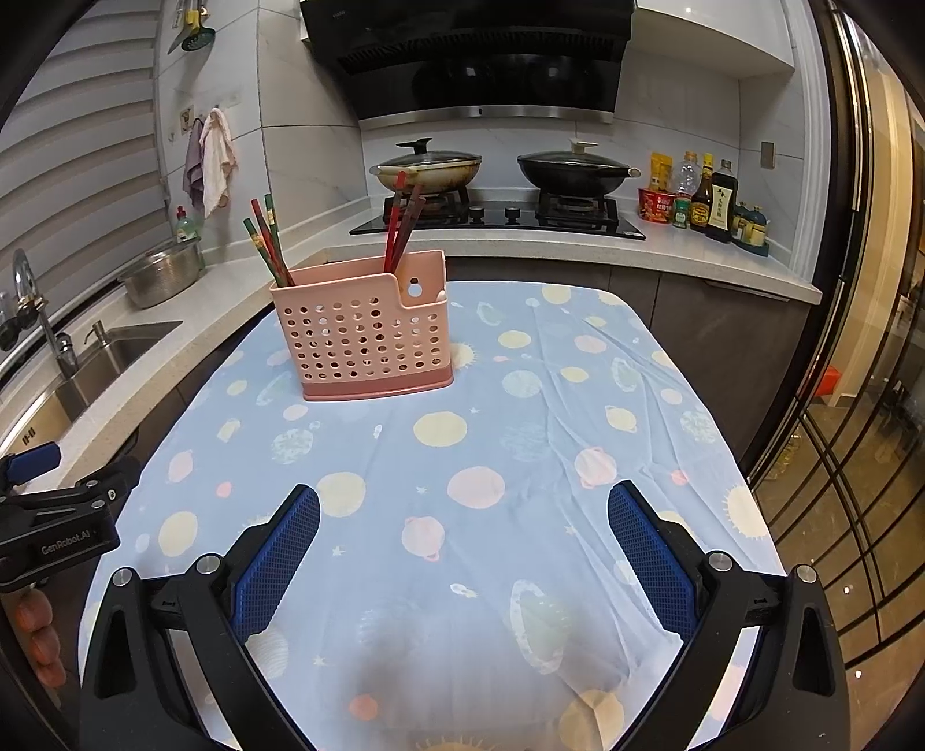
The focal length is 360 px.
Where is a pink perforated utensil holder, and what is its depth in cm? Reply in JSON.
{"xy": [364, 332], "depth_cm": 35.7}
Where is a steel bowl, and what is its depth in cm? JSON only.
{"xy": [168, 267], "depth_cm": 61.9}
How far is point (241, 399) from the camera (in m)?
0.404
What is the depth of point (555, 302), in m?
0.571
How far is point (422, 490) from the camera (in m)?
0.300
